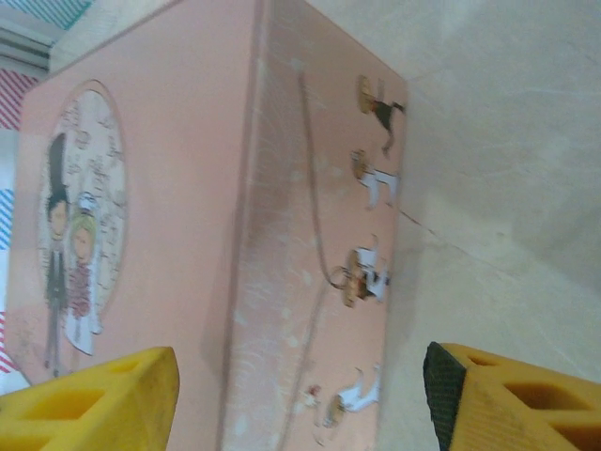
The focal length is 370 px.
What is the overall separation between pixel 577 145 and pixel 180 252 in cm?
13.1

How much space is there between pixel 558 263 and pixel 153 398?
4.95 inches

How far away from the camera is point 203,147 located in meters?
0.110

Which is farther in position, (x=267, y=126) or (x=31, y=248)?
(x=31, y=248)

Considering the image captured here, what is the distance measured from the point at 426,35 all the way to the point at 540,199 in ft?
0.265

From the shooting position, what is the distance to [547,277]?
12.1 centimetres

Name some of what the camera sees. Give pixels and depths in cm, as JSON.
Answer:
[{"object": "tin", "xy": [160, 235], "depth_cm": 12.3}]

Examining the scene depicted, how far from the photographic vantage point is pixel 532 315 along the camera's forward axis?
12.3 cm

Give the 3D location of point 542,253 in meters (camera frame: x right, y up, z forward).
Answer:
(0.082, -0.009, 0.122)

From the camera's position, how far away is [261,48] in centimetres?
10.0

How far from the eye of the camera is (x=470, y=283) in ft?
0.449

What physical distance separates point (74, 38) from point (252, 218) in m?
0.472

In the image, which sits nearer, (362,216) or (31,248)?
(362,216)

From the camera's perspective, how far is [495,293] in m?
0.131

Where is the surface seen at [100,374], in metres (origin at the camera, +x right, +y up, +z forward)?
(-0.041, -0.031, 0.076)

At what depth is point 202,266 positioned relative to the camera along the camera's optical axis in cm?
10.8

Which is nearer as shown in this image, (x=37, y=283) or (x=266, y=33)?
(x=266, y=33)

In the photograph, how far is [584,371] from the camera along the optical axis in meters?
0.114
